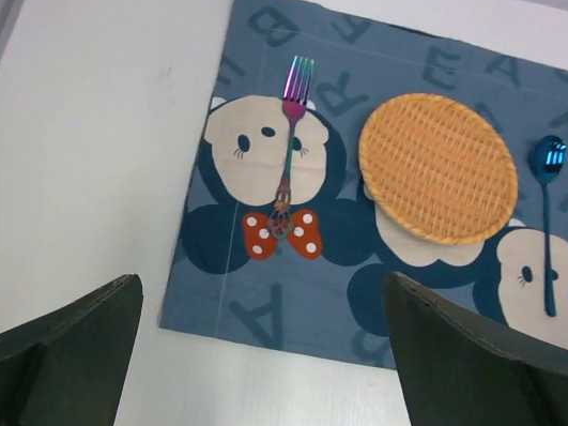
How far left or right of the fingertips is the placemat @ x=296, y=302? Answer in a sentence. The sideways correction needed to align the end effector with the placemat @ x=296, y=302 is 3.4cm right.
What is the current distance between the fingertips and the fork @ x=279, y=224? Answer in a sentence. Right now, the fork @ x=279, y=224 is 25.9cm from the gripper tips.
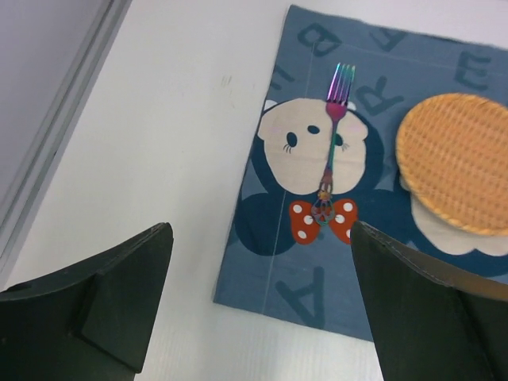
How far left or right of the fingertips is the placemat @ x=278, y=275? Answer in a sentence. The sideways correction needed to align the end effector with the placemat @ x=278, y=275 is 1.9cm right.
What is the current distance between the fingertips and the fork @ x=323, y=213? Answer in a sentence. Right now, the fork is 19.9cm from the gripper tips.
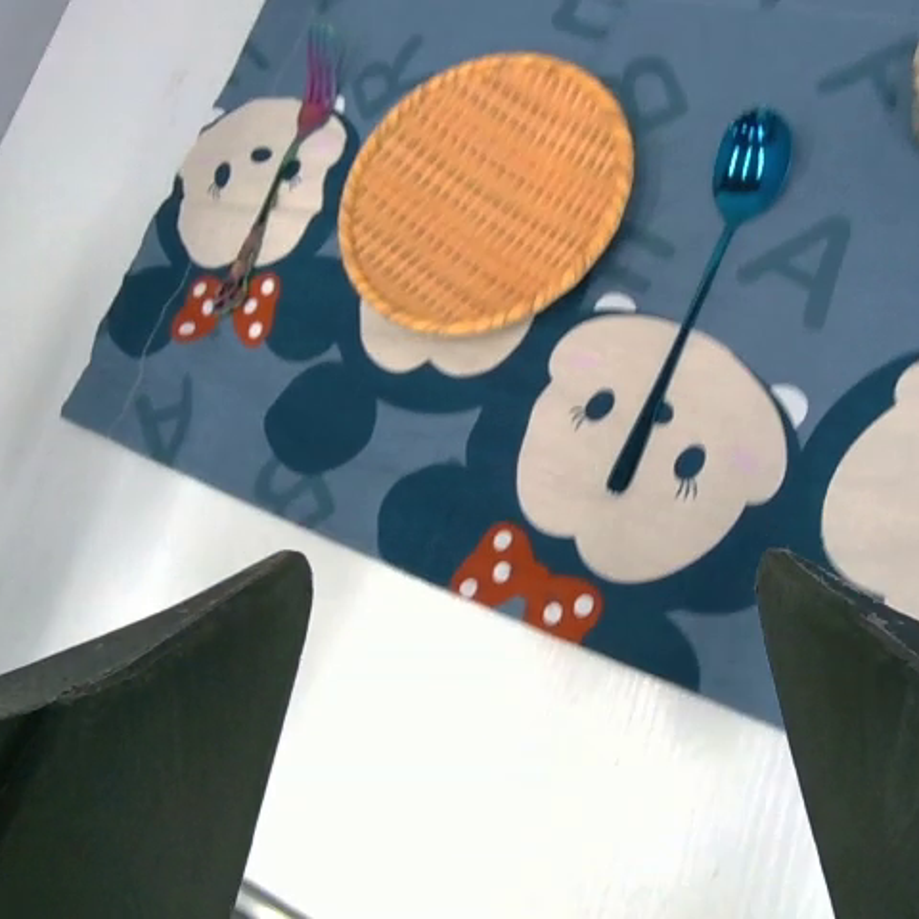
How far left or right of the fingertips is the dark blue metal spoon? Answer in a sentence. The sideways correction needed to align the end effector with the dark blue metal spoon is 10.7cm right.
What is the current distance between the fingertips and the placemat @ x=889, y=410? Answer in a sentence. Right now, the placemat @ x=889, y=410 is 25.5cm from the gripper tips.
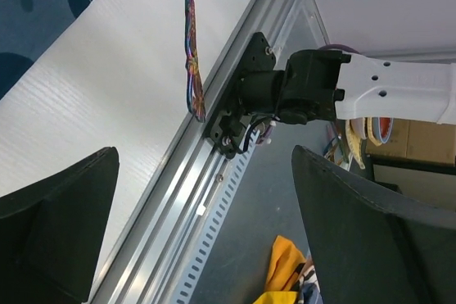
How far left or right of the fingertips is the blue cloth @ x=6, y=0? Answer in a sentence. The sideways correction needed to align the end effector with the blue cloth @ x=6, y=0 is 14.9cm left.
